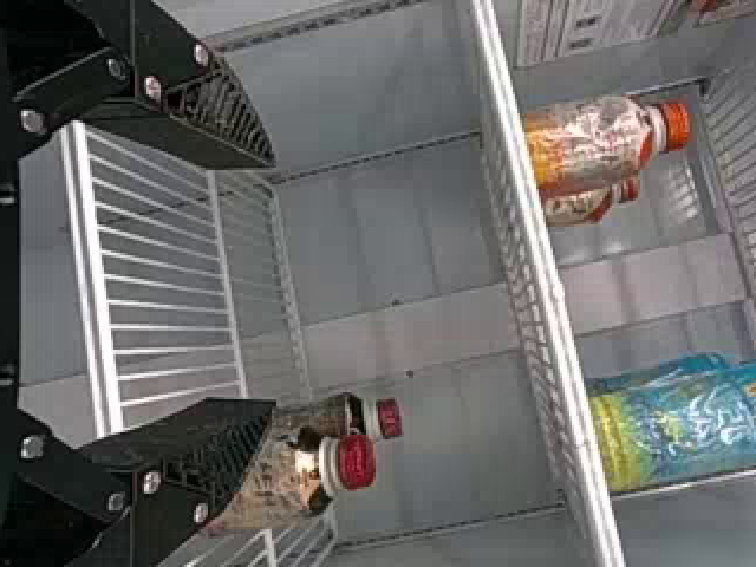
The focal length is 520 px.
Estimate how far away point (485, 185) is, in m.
0.67
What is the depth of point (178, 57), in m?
0.13
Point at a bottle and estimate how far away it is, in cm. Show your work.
Position in the image: (745, 416)
Endpoints: (731, 369), (751, 467)
Size in pixels = √((751 - 731)² + (467 - 369)²) = 100 px
Real size ≈ 6.5 cm
Depth = focal length × real size / size in pixels = 520 × 6.5 / 100 = 33.8 cm
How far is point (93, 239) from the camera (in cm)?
32.2
